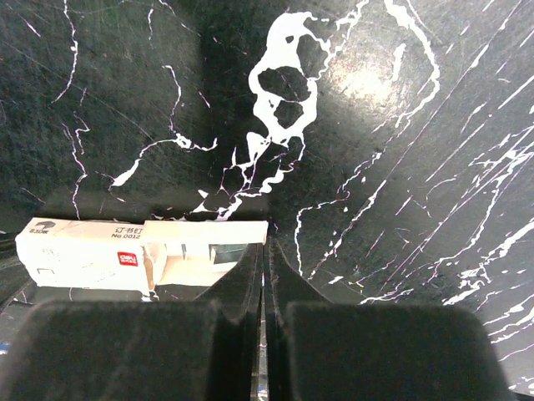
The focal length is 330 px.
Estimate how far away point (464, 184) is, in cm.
13.2
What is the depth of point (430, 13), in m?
0.092
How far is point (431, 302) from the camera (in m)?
0.191
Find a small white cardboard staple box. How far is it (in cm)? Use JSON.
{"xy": [97, 255], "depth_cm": 14.1}
